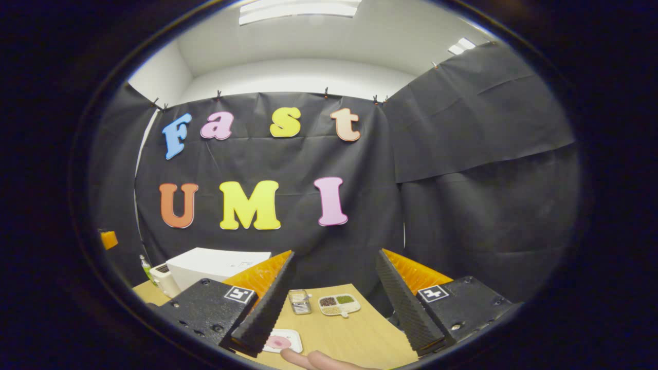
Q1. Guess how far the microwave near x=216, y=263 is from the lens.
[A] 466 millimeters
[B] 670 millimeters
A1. A

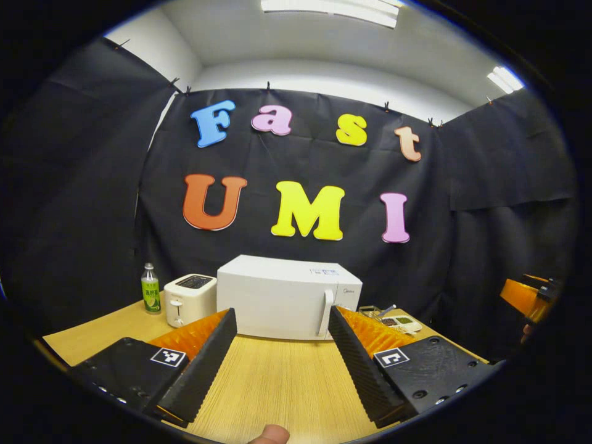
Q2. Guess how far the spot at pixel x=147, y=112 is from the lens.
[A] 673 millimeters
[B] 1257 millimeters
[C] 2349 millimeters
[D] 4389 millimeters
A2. A

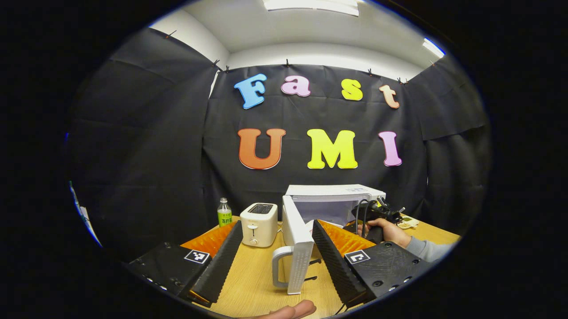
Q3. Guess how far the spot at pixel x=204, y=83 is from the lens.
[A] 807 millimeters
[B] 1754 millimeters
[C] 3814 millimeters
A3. A

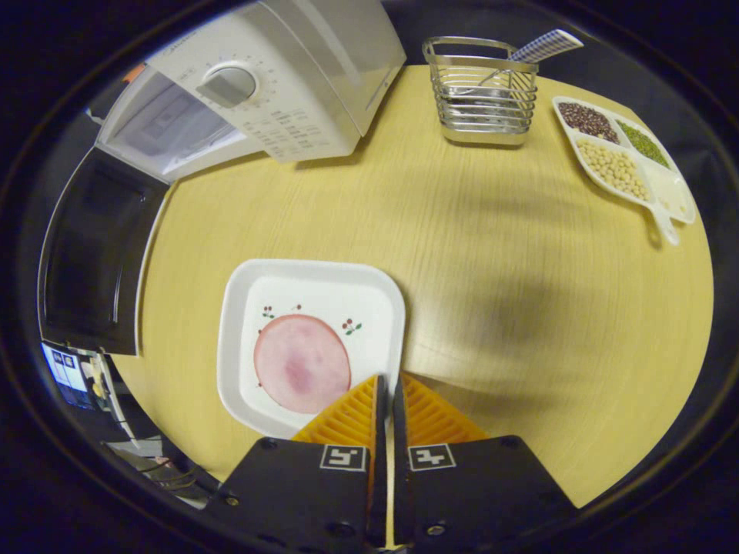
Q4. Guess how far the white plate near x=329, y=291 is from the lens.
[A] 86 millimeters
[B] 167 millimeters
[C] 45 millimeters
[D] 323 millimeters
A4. B

